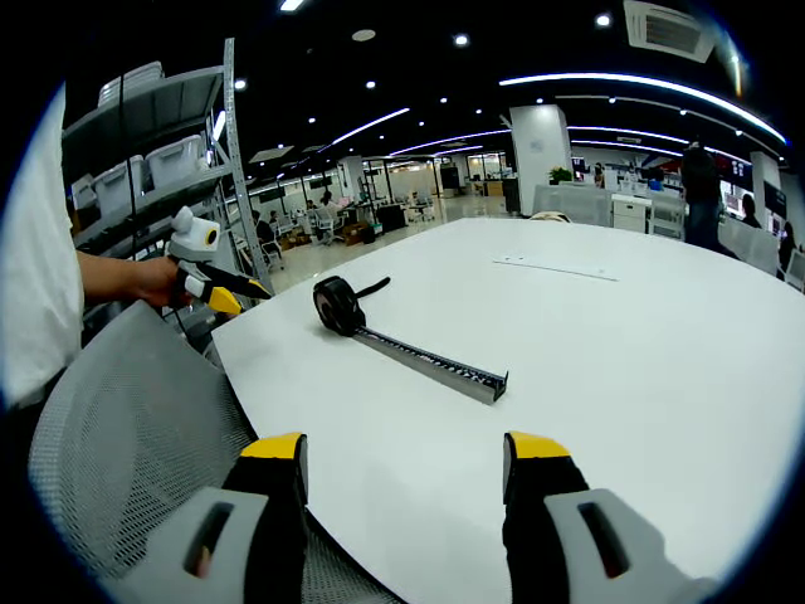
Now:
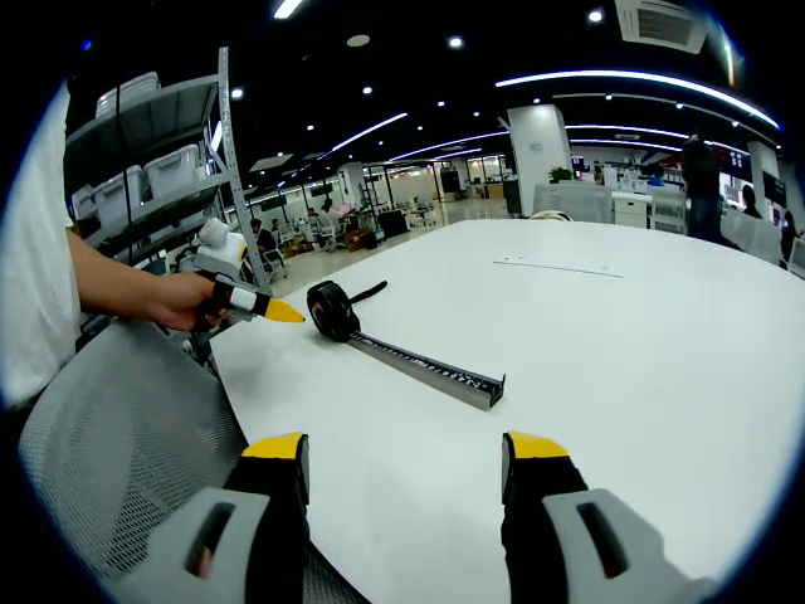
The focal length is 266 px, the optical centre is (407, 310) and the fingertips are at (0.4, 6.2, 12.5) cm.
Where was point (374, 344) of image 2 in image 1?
[380, 339]
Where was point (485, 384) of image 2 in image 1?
[489, 380]
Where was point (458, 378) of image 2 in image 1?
[463, 373]
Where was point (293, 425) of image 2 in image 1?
[296, 423]
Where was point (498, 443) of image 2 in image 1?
[500, 443]
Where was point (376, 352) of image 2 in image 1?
[382, 347]
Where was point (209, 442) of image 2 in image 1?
[215, 434]
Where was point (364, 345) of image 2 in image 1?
[369, 340]
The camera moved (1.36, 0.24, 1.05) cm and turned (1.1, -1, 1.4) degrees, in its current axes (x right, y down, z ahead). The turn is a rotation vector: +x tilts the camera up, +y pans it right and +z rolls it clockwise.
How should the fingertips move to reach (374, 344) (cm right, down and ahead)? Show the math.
Same point in image 1: (380, 339)
Lens distortion: too large to triangulate
Depth by eye: about 35.4 cm
Right of the camera = (x - centre x) * depth / focal length = (374 - 407) * 35.4 / 266 = -4.4 cm
Down from the camera = (y - centre y) * depth / focal length = (344 - 310) * 35.4 / 266 = 4.5 cm
From the fingertips = (right, down, depth) - fingertips = (-4.4, 4.5, 35.4) - (0.4, 6.2, 12.5) = (-4.8, -1.7, 22.9) cm
Between the fingers? no
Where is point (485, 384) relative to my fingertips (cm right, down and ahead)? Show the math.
Same point in image 1: (489, 380)
Lens distortion: small
Corrected for the turn = (489, 380) rotated by (-1.1, 1, -1.4) degrees = (496, 384)
Parallax in x = 496 - 485 = 11 px
Pixels from centre = 496 - 407 = 89 px
Depth = (focal length * move right - pixels from centre * move ahead) / parallax = (266 * 1.36 - 89 * 1.05) / 11 = (361.76 - 93.45) / 11 = 268.31 / 11 = 24.4 cm
Right of the camera: about 7.6 cm
Down from the camera: about 7.1 cm
From the fingertips = (right, down, depth) - fingertips = (7.6, 7.1, 24.4) - (0.4, 6.2, 12.5) = (7.2, 0.9, 11.9) cm
Between the fingers? no
